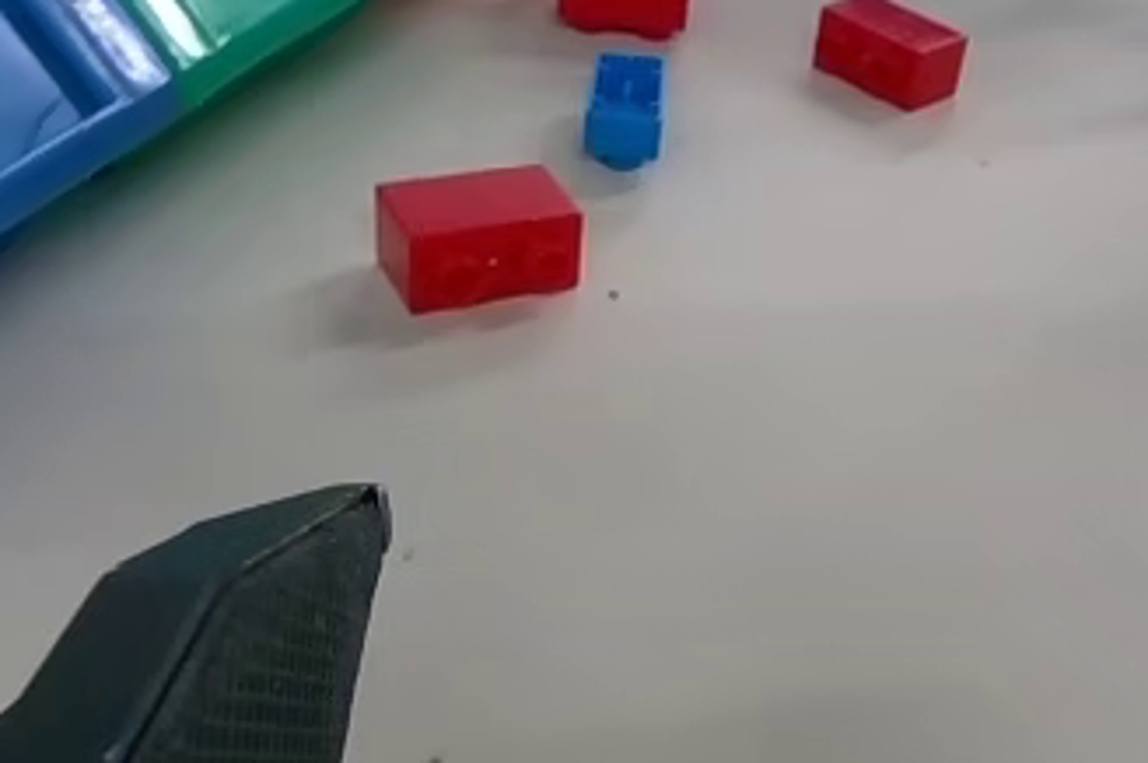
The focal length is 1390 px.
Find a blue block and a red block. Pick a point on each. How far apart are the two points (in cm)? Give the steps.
Blue block: pixel (628, 78), depth ≈ 29.4 cm
Red block: pixel (495, 236), depth ≈ 23.7 cm
Offset across the image ≈ 4.6 cm
Depth offset = 29.4 - 23.7 = 5.7 cm
Total distance = sqrt(offset across the image^2 + depth offset^2) = sqrt(4.6^2 + 5.7^2) = 7.3 cm
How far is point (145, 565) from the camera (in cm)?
7.9
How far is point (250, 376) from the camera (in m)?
0.222
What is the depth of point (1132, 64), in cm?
36.4
